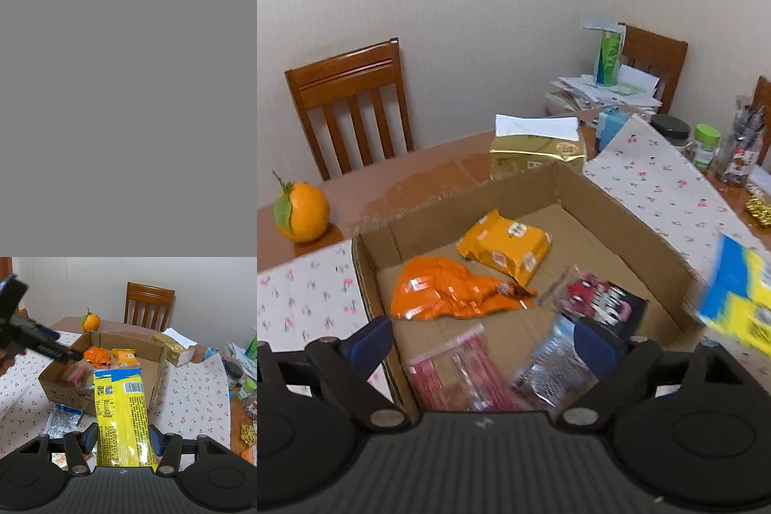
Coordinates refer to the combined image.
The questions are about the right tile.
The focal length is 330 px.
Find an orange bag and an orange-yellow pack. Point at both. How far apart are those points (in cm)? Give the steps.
Orange bag: at (443, 295), depth ≈ 29.5 cm
Orange-yellow pack: at (505, 247), depth ≈ 32.1 cm
Gap across the image ≈ 7.3 cm
Depth gap = 32.1 - 29.5 = 2.6 cm
Total distance = √(gap across the image² + depth gap²) = √(7.3² + 2.6²) = 7.7 cm
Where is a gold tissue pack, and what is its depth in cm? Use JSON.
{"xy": [536, 154], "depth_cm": 42.0}
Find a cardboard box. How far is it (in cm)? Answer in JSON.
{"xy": [642, 229], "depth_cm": 28.4}
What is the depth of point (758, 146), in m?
0.39
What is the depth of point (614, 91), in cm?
105.5
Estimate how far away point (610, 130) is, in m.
0.48
